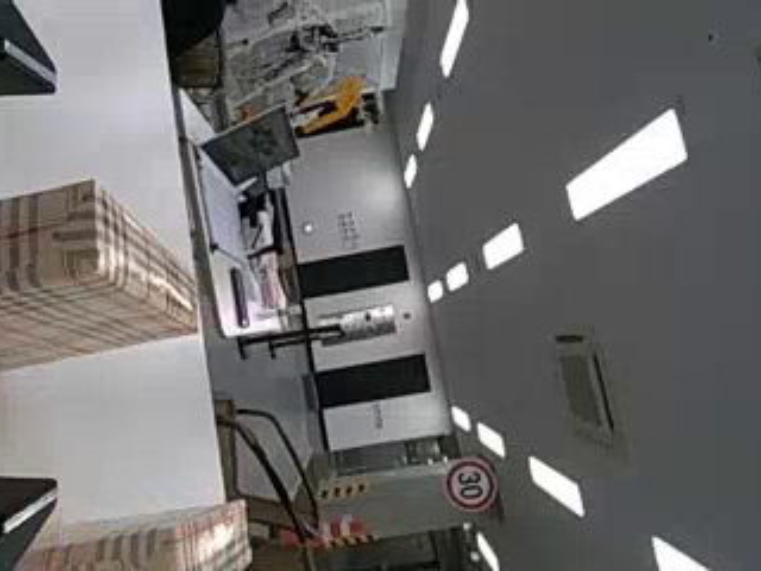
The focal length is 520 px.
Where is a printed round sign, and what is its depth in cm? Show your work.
Pixel: (472, 486)
Edges: (470, 457), (470, 510)
Span in the image = 510 − 457 = 53 px
Real span ≈ 45.1 cm
Distance = focal length × real span / span in the image = 520 × 45.1 / 53 = 442.5 cm
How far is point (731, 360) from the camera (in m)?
2.409
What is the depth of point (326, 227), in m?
8.317
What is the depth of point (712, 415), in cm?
260.3
